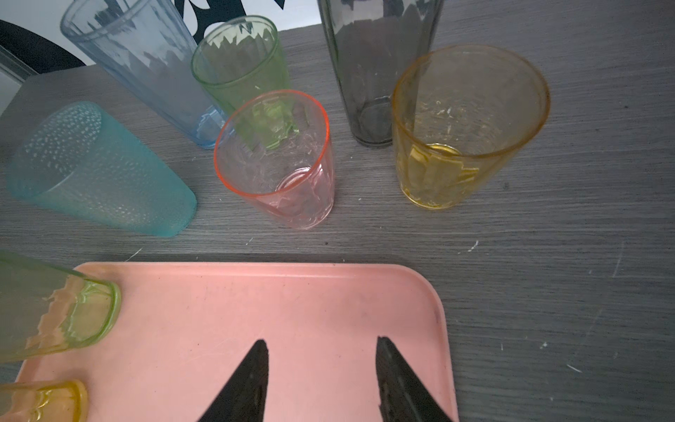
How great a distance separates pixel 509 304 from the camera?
173 millimetres

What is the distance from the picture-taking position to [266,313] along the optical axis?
0.205 m

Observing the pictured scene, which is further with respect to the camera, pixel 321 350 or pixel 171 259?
pixel 171 259

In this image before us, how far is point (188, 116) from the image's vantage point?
0.249 meters

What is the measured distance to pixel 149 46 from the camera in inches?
7.48

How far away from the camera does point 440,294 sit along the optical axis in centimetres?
18.5

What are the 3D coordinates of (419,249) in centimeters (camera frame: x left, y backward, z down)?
(-8.2, -20.1, 2.9)

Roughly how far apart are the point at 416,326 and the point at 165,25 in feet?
0.982

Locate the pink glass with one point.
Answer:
[278,164]

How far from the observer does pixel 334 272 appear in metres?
0.204

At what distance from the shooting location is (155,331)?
22.1cm

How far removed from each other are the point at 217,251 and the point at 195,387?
108 mm

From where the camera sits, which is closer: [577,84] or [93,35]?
[93,35]

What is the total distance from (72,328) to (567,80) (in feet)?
1.655

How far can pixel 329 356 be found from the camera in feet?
0.600

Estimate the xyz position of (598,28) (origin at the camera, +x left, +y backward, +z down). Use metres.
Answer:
(-0.286, -0.246, -0.179)

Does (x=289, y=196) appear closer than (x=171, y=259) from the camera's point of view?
Yes

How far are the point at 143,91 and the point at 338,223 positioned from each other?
212 mm
